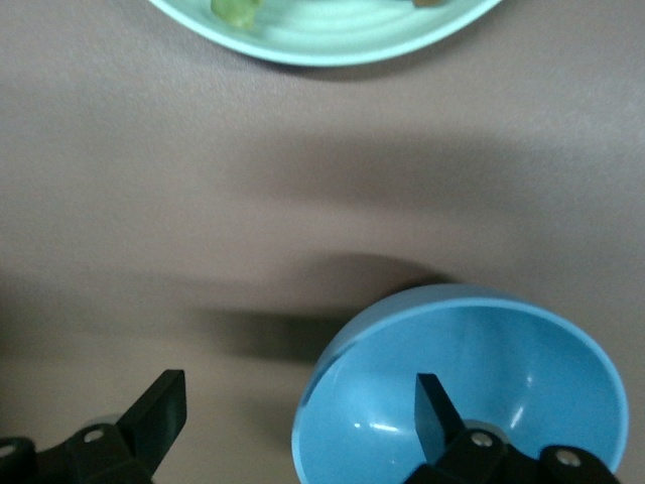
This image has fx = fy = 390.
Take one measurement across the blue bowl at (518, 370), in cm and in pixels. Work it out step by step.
Physical size ≈ 12.2 cm
Edge pixels: (306, 391), (616, 372)
Apparent size = √((616 - 306)² + (391 - 372)²) = 311 px
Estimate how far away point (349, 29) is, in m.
0.15
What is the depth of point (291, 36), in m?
0.15
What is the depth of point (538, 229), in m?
0.19
